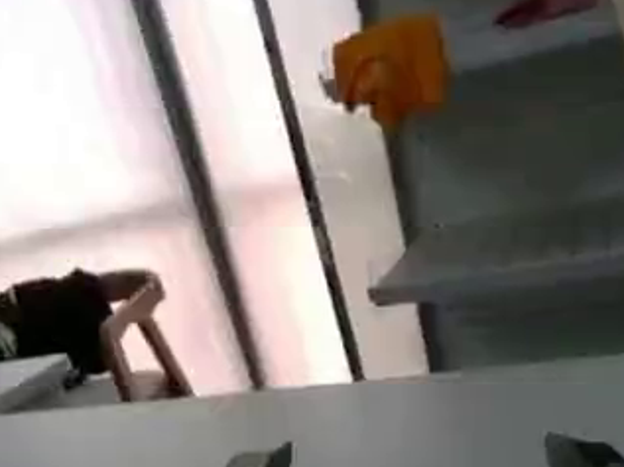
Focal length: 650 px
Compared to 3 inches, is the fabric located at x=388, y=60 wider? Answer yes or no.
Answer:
Yes.
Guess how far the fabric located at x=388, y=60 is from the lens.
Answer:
Approx. 40.5 inches.
